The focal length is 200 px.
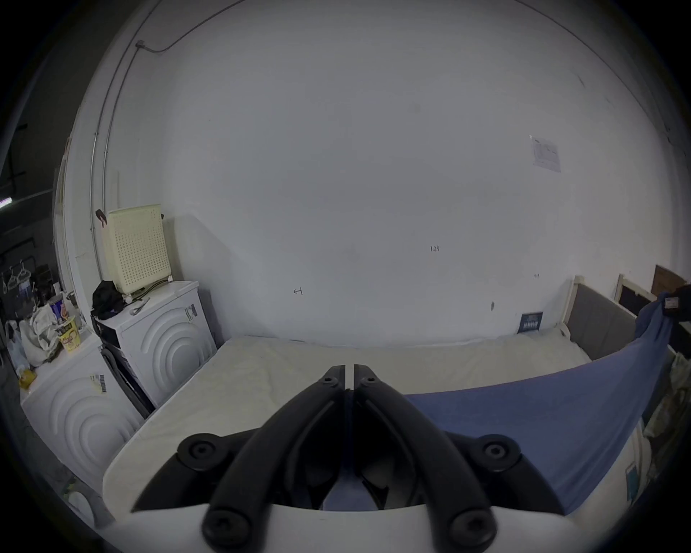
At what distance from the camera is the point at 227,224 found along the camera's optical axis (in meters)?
0.954

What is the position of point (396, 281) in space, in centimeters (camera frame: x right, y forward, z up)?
(22.6, 89.4, -1.9)

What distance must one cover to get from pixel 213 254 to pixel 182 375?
699 millimetres

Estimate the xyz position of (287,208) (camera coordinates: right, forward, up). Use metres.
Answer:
(-0.267, 0.880, 0.313)

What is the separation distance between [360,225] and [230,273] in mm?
760

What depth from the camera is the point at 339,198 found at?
83.0 centimetres

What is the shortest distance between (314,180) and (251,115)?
20.98 inches

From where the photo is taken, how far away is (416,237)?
32.46 inches

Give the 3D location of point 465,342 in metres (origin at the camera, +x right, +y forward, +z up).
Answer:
(0.596, 0.884, -0.327)

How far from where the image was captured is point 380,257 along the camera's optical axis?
875 mm

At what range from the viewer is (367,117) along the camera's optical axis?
699mm

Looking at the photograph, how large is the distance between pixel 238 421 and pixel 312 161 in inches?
41.25

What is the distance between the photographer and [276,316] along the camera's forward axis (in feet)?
3.483

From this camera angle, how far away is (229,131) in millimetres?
795

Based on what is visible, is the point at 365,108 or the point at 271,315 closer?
the point at 365,108

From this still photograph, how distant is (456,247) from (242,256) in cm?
104.5

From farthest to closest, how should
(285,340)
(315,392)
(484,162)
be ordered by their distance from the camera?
(285,340), (484,162), (315,392)

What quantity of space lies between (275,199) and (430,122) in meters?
0.775

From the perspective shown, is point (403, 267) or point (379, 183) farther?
point (403, 267)

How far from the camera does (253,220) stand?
923mm

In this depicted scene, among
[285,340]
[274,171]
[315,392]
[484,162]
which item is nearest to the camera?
[315,392]

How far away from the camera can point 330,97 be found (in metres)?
0.687

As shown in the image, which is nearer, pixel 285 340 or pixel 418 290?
pixel 418 290
